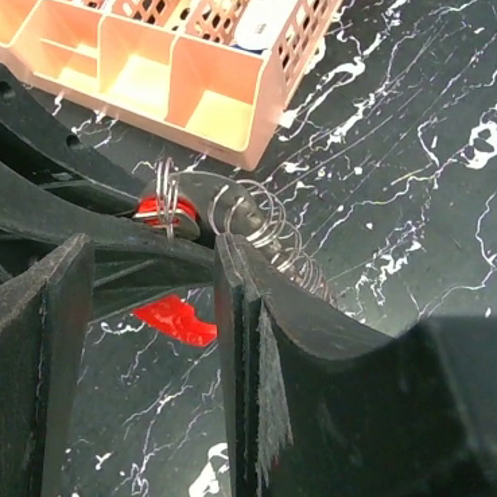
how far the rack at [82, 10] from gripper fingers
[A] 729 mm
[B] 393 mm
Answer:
[B]
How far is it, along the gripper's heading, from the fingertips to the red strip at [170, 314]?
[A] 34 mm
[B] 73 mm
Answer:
[A]
